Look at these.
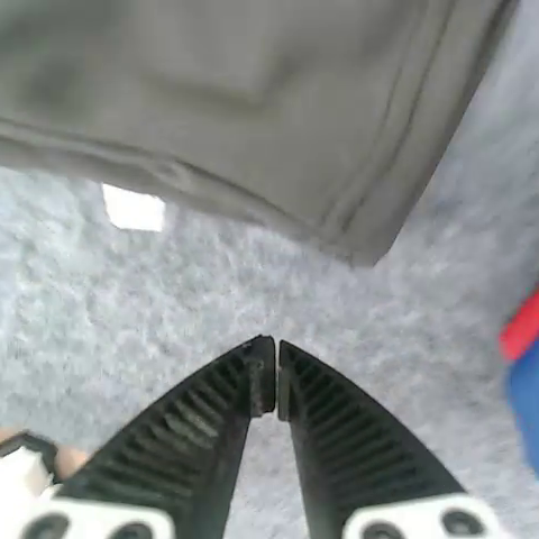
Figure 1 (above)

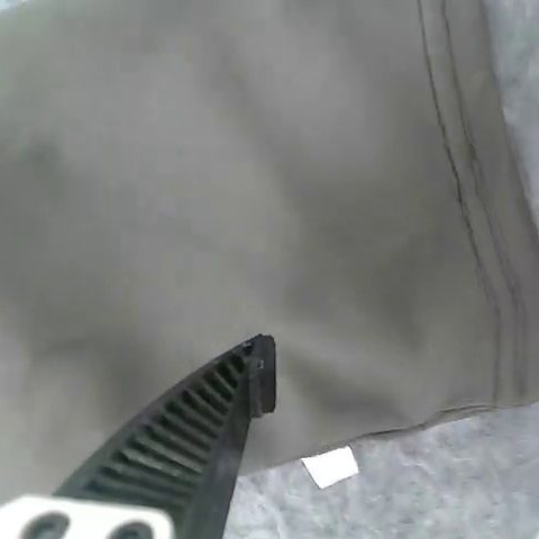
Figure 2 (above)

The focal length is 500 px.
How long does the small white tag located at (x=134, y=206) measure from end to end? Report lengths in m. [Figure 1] 0.020
